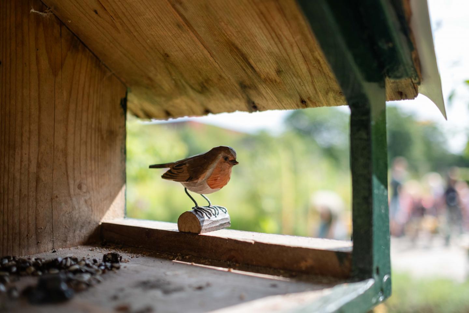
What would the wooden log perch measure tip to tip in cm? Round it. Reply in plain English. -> It measures roughly 7 cm.
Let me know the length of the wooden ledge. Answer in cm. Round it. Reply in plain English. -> It's 32 cm long.
